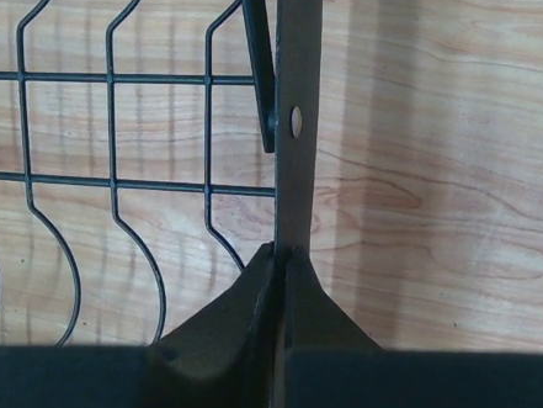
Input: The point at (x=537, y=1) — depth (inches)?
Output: 6 in.
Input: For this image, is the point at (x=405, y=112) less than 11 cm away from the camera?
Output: Nope.
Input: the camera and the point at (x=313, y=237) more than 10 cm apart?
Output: Yep.
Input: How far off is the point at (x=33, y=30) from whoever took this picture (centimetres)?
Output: 21 cm.
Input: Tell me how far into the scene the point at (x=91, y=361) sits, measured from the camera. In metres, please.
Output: 0.04 m.
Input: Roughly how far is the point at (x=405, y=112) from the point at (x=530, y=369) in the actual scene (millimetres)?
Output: 156 mm.
